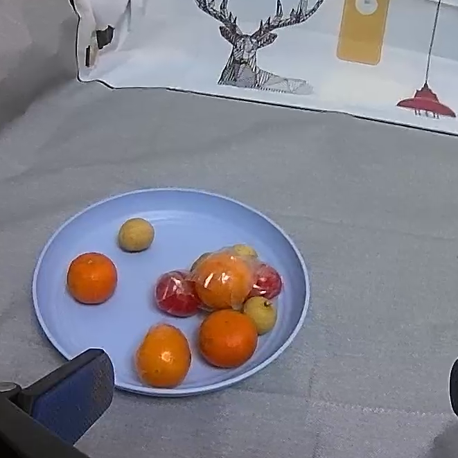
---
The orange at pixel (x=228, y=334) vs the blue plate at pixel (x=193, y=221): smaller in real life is the orange.
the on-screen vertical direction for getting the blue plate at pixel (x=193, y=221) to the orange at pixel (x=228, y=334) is down
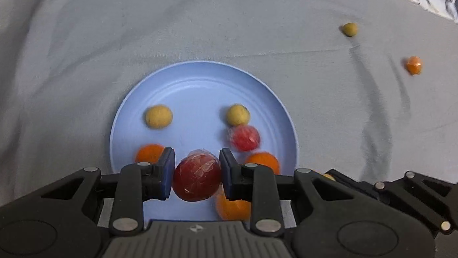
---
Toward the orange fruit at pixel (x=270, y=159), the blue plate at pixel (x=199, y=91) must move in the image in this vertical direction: down.
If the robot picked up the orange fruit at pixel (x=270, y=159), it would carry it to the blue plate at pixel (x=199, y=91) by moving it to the left in the frame.
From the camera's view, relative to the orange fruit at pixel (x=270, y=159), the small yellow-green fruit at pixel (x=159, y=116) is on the left.
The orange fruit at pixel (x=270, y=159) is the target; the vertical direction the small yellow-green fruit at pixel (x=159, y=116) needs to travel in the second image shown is down.
